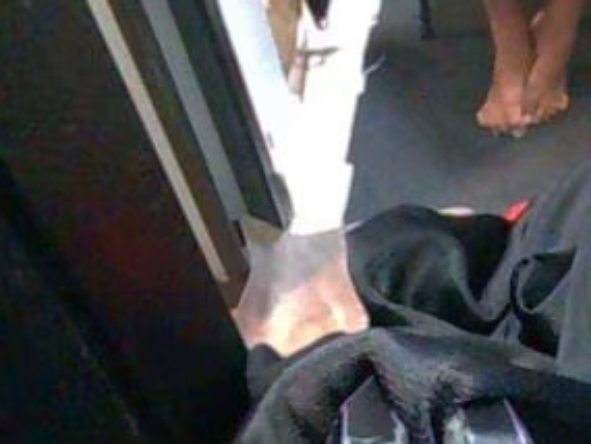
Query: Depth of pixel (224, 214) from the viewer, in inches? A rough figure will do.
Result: 44 in
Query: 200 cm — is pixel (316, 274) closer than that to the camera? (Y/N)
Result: Y
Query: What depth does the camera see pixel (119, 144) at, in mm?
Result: 338 mm
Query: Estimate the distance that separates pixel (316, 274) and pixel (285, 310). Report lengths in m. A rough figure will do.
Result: 0.08 m
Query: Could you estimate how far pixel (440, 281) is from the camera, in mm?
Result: 372 mm
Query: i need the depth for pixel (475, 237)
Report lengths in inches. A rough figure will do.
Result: 15 in
